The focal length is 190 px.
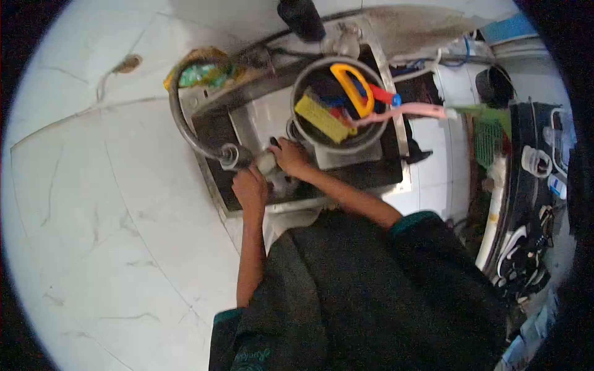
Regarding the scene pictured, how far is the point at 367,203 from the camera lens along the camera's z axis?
0.326m

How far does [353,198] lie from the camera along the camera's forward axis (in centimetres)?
33.8

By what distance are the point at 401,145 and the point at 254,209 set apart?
372mm

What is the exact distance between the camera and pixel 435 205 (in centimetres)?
110.7

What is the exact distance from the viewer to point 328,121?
37.1cm

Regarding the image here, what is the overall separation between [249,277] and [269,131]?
50.8 cm

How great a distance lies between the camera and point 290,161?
0.429m

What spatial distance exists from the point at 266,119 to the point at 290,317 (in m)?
0.616

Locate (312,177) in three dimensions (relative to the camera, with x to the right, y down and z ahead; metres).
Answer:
(0.043, -0.030, 0.399)

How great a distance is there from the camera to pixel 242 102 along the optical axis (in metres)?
0.658

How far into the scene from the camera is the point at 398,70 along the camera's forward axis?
33.94 inches

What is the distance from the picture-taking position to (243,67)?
1.336 feet

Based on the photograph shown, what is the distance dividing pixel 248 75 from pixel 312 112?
0.696 feet

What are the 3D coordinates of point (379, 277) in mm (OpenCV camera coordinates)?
(153, 150, 284)

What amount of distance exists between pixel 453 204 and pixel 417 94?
2.645ft

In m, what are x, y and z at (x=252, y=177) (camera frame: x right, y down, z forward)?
(-0.087, -0.032, 0.412)

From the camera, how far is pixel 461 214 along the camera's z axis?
0.962m
